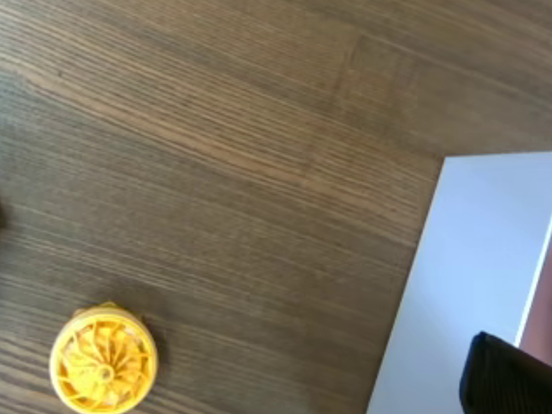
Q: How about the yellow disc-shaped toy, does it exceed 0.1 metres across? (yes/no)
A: no
